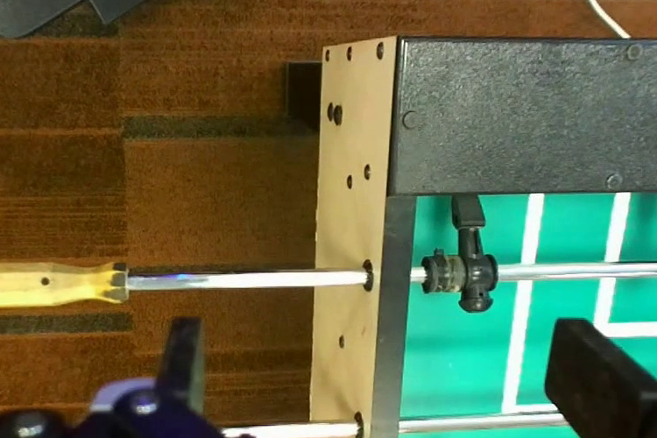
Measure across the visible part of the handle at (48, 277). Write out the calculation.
Actual span: about 3.7 cm
Edges: (48, 262), (48, 305)
Apparent span = 305 - 262 = 43 px
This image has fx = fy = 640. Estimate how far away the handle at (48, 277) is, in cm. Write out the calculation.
Distance = focal length * actual span / apparent span = 640 * 3.7 / 43 = 55.1 cm
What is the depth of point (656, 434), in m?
0.100
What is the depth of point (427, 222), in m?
0.595
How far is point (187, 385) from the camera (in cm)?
12.8
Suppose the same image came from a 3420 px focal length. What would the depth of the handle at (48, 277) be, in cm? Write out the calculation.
Distance = focal length * actual span / apparent span = 3420 * 3.7 / 43 = 294.3 cm
